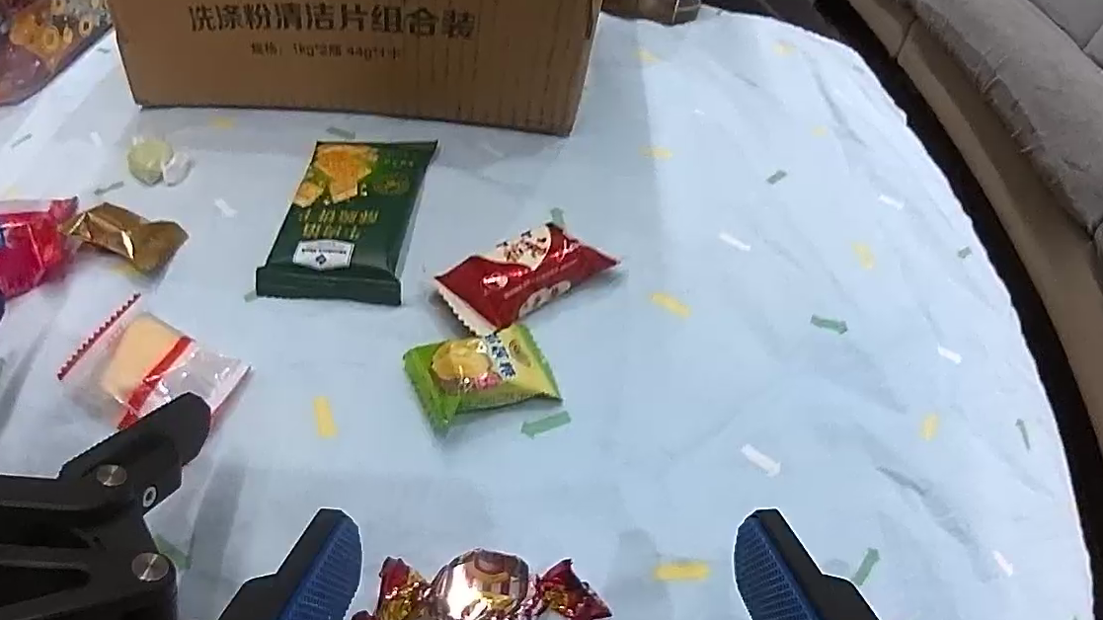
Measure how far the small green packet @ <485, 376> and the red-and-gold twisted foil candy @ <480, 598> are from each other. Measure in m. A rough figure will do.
Approx. 0.06 m.
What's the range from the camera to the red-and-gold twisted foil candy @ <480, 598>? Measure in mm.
Approx. 134 mm.
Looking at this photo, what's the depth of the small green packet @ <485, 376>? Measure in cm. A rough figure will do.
Approx. 17 cm.
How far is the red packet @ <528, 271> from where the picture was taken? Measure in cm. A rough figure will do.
Approx. 19 cm.
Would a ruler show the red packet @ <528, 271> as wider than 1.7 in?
No.
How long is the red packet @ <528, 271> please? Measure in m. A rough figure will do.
Approx. 0.05 m.
